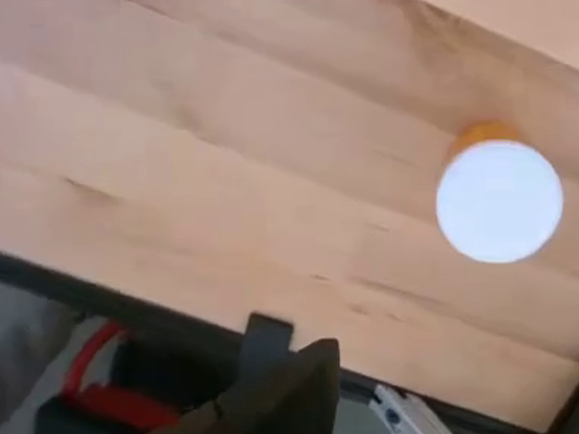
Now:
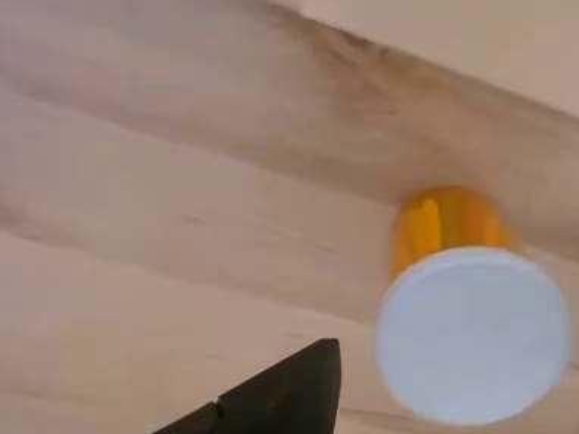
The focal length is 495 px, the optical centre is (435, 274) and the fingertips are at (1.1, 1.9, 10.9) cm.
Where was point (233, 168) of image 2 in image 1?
[345, 97]
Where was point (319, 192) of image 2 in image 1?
[401, 119]
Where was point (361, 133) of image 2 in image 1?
[435, 78]
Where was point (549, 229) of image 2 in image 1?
[564, 161]
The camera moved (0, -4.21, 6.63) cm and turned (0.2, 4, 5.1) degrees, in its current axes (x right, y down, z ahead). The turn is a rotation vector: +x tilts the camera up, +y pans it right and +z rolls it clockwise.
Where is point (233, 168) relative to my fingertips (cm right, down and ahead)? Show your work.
Same point in image 1: (345, 97)
Lens distortion: small
Corrected for the turn = (345, 97) rotated by (-0.2, -4, -5.1) degrees = (293, 106)
Disparity in y = 106 − 168 = -62 px
Pixels from centre = 106 − 274 = -168 px
Depth = (focal length × move down − pixels from centre × move ahead) ÷ disparity = (495 × (-4.21) − (-168) × 6.63) ÷ (-62) = (-2083.95 − (-1113.84)) ÷ (-62) = -970.11 ÷ (-62) = 15.6 cm
Right of the camera = (x − centre x) × depth ÷ focal length = (233 − 435) × 15.6 ÷ 495 = -6.4 cm
Down from the camera = (y − centre y) × depth ÷ focal length = (168 − 274) × 15.6 ÷ 495 = -3.3 cm
From the fingertips = (right, down, depth) − fingertips = (-6.4, -3.3, 15.6) − (1.1, 1.9, 10.9) = (-7.5, -5.2, 4.7) cm
Between the fingers? no
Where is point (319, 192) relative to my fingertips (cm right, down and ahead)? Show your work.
Same point in image 1: (401, 119)
Lens distortion: small
Corrected for the turn = (401, 119) rotated by (-0.2, -4, -5.1) degrees = (352, 125)
Disparity in y = 125 − 192 = -67 px
Pixels from centre = 125 − 274 = -149 px
Depth = (focal length × move down − pixels from centre × move ahead) ÷ disparity = (495 × (-4.21) − (-149) × 6.63) ÷ (-67) = (-2083.95 − (-987.87)) ÷ (-67) = -1096.08 ÷ (-67) = 16.4 cm
Right of the camera = (x − centre x) × depth ÷ focal length = (319 − 435) × 16.4 ÷ 495 = -3.8 cm
Down from the camera = (y − centre y) × depth ÷ focal length = (192 − 274) × 16.4 ÷ 495 = -2.7 cm
From the fingertips = (right, down, depth) − fingertips = (-3.8, -2.7, 16.4) − (1.1, 1.9, 10.9) = (-4.9, -4.6, 5.5) cm
Between the fingers? no
